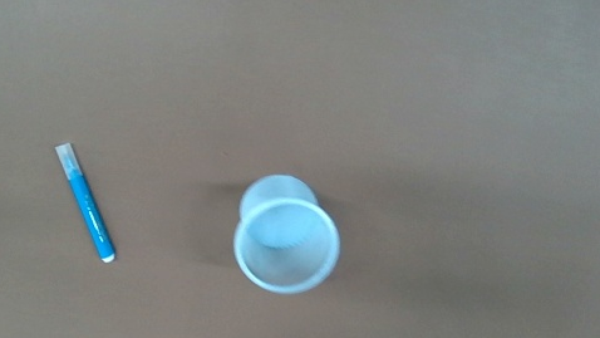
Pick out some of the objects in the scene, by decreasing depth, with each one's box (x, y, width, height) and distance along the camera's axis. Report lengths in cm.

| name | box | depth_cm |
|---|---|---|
| light blue plastic cup | [233, 175, 107, 119] | 52.4 |
| blue marker | [55, 143, 60, 120] | 50.5 |

